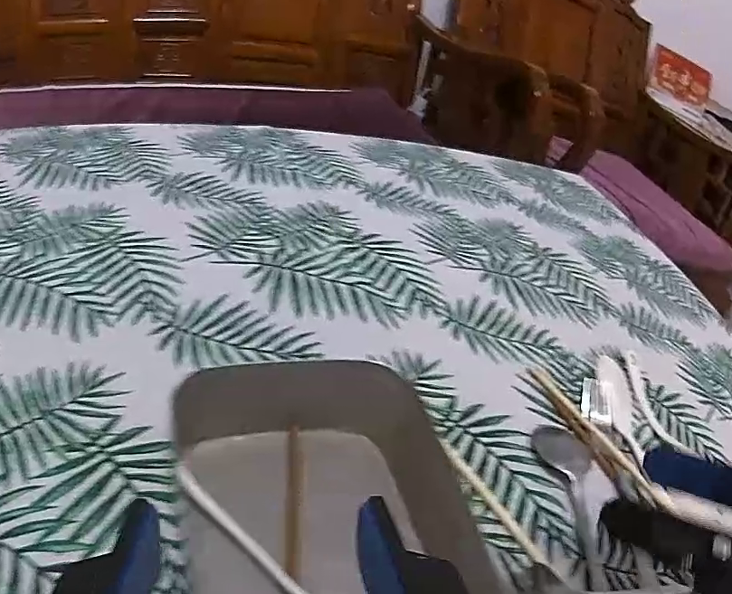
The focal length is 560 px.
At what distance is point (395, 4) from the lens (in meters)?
1.269

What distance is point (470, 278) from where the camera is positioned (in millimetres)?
493

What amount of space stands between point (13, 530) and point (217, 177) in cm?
40.4

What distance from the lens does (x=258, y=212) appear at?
1.633 ft

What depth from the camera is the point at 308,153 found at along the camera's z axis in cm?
63.8

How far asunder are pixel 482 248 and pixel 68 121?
2.553 feet

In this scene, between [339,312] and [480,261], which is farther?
[480,261]

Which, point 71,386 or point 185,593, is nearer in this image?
point 185,593

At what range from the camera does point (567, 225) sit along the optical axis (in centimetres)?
67.5

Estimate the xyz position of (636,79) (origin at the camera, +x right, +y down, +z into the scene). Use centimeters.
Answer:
(88.8, -71.1, 154.5)

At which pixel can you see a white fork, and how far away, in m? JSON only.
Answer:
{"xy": [262, 564], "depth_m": 0.231}

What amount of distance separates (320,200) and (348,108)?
72.5cm

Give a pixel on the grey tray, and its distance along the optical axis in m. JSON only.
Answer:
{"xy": [407, 419], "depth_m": 0.284}

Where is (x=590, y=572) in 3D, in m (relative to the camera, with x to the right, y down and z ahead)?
(0.138, 0.151, 0.276)

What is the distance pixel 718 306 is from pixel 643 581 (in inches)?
50.24

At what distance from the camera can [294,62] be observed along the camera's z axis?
1.243 m

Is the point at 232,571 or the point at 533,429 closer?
the point at 232,571

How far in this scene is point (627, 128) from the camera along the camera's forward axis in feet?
5.231

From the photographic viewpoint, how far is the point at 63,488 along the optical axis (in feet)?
0.766
